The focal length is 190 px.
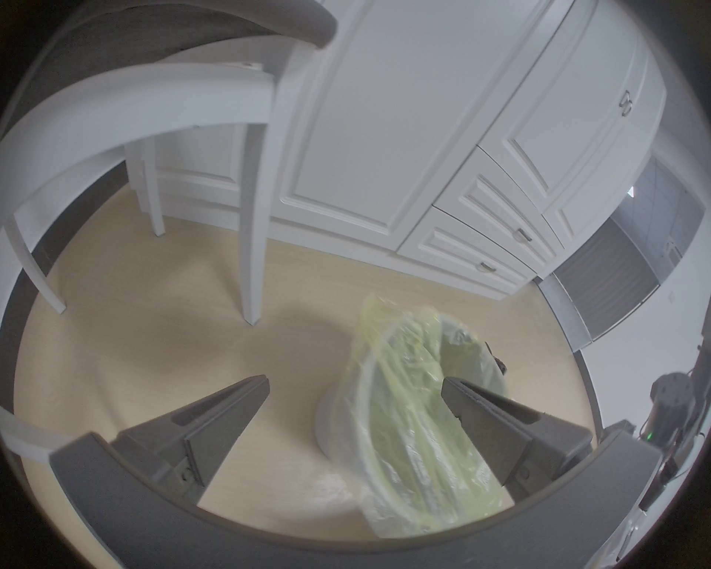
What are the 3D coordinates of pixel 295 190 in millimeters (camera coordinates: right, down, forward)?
(-136, -216, 401)

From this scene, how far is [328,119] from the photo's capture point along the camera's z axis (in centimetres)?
28.7

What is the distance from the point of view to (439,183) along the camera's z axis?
1.323 ft

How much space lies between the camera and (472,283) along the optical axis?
76.0 cm

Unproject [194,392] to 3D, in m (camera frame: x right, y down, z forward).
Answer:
(-0.269, 0.179, 0.235)

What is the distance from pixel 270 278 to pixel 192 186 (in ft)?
0.999

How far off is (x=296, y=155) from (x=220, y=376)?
1.460ft

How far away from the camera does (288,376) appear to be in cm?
32.7

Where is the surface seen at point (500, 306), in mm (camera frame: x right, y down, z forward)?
(814, 120, 911)

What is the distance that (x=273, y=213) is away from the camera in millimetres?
439

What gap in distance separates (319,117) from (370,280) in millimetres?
440

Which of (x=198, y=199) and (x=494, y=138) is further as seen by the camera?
(x=198, y=199)

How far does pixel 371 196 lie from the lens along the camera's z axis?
0.429 m

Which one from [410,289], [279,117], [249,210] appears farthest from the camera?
[410,289]

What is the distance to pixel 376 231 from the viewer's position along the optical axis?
512mm

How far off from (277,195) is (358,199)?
0.190 meters

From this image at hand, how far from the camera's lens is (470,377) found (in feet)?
0.747

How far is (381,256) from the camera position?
0.603 meters

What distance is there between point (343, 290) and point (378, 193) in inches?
10.26

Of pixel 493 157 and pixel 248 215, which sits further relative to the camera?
pixel 493 157

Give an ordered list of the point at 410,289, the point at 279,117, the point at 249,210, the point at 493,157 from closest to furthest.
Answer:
1. the point at 279,117
2. the point at 249,210
3. the point at 493,157
4. the point at 410,289

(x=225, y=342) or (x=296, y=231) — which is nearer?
(x=225, y=342)
